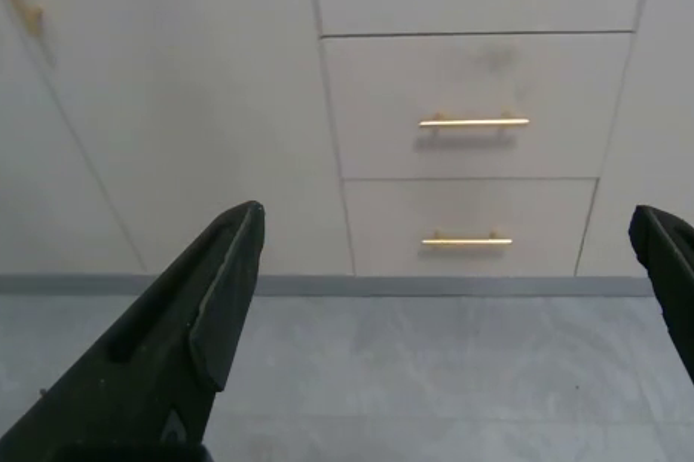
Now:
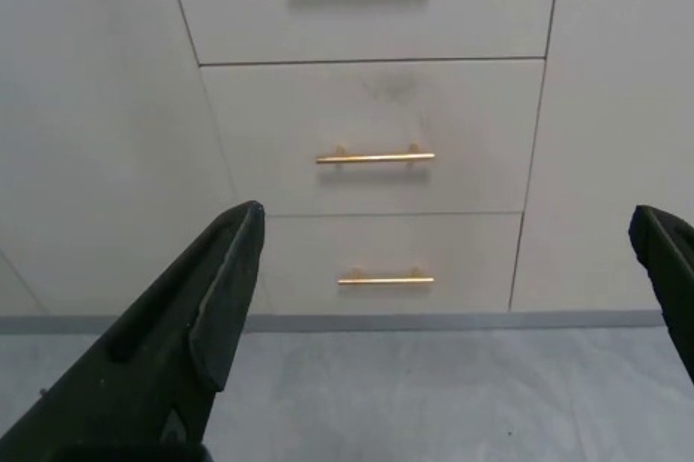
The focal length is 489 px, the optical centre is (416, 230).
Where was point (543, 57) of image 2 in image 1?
[630, 30]
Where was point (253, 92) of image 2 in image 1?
[369, 61]
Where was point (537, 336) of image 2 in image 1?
[597, 303]
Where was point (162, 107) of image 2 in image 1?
[286, 73]
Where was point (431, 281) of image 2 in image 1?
[508, 243]
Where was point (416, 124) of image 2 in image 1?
[511, 93]
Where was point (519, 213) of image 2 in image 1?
[594, 179]
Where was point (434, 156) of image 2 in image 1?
[526, 122]
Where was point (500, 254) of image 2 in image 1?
[571, 221]
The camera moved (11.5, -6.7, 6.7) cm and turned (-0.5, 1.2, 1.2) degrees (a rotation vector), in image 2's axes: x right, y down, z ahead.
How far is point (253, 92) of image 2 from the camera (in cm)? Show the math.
Same point in image 1: (369, 61)
Lens distortion: small
Without the rotation = (369, 61) rotated by (0.5, -1.2, -1.2) degrees = (355, 57)
Parallax in x = 355 - 253 = 102 px
Pixels from centre = 355 - 416 = -61 px
Depth = (focal length · move right - pixels from centre · move ahead) / parallax = (489 · 11.5 - (-61) · 6.7) / 102 = (5623.5 - (-408.7)) / 102 = 6032.2 / 102 = 59.1 cm
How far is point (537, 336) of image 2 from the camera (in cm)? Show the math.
Same point in image 1: (597, 303)
Lens distortion: small
Without the rotation = (597, 303) rotated by (0.5, -1.2, -1.2) degrees = (587, 294)
Parallax in x = 587 - 537 = 50 px
Pixels from centre = 587 - 416 = 171 px
Depth = (focal length · move right - pixels from centre · move ahead) / parallax = (489 · 11.5 - 171 · 6.7) / 50 = (5623.5 - 1145.7) / 50 = 4477.8 / 50 = 89.6 cm
